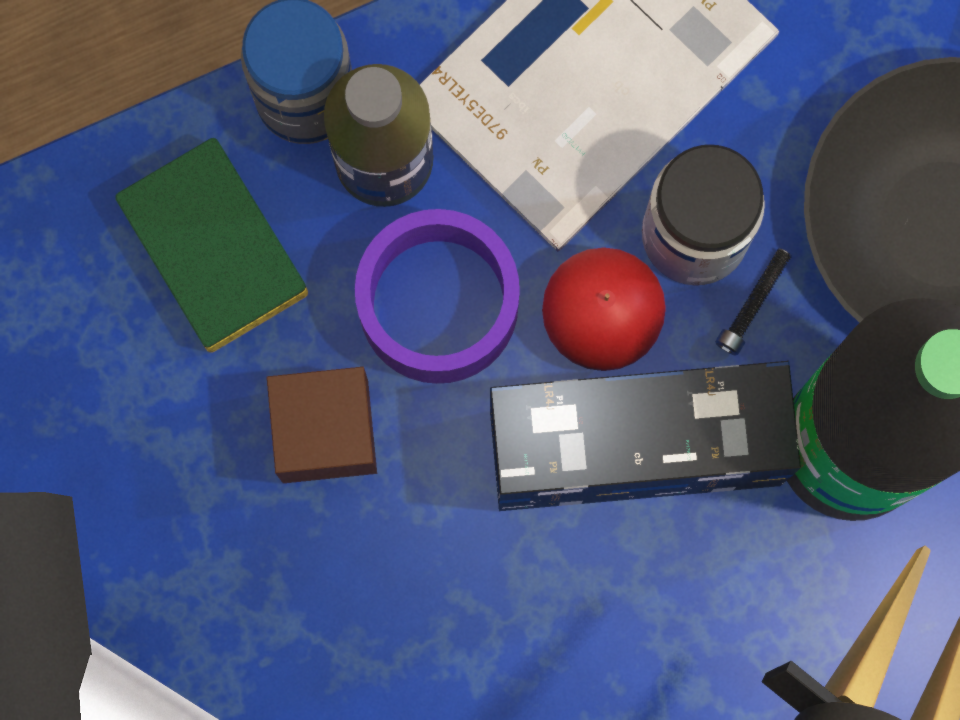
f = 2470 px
[request] What's the depth to the box at (644, 435) (feet)? No need to be exact.
[reply] In camera coordinates, the box at (644, 435) has a depth of 4 feet.
[request] Is the distance from the camera to the surface at (446, 674) greater than the distance to the surface at (874, 645)? Reply YES or NO.
[reply] YES
[request] Along the viewing direction, how far away is the surface at (812, 559) (feet)? No need to be exact.
[reply] Relative to the camera, the surface at (812, 559) sits at a depth of 5 feet.
[request] Depth order question: does the surface at (127, 705) come after the surface at (589, 84) going away from the camera? Reply YES or NO.
[reply] NO
[request] How far away does the jar at (702, 214) sit from the point where this was shot (feet)? No need to be exact.
[reply] The depth of the jar at (702, 214) is 4 feet.
[request] depth of the surface at (261, 65)
I need it in feet. No need to be exact.
[reply] Relative to the camera, the surface at (261, 65) sits at a depth of 4 feet.
[request] is the camera less than 3.3 feet away from the surface at (947, 493)
Reply YES or NO.
[reply] NO
